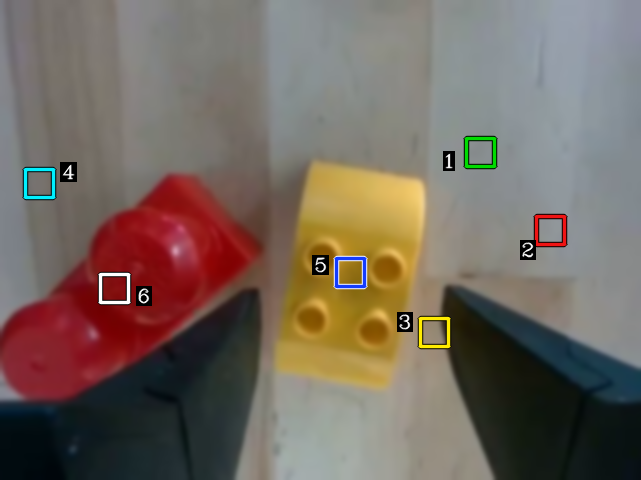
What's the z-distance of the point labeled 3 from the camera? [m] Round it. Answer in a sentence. Looking through the camera, the point labeled 3 is about 0.13m away.
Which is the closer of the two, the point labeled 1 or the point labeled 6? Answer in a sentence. In the comparison between the point labeled 1 and the point labeled 6, the closer to the camera is the point labeled 6.
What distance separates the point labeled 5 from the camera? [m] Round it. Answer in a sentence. In this image, the depth of the point labeled 5 is roughly 0.11m.
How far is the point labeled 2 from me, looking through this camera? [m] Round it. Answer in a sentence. The estimated depth of the point labeled 2 from the camera is 0.13m.
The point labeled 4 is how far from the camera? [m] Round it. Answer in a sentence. The z-distance from the camera to the point labeled 4 is 0.13m.
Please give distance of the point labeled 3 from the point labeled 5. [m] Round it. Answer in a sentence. The straight-line distance between the point labeled 3 and the point labeled 5 is 0.04m.
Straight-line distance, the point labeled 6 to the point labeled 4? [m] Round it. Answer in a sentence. The vector from the point labeled 6 to the point labeled 4 has a length of 0.06m.
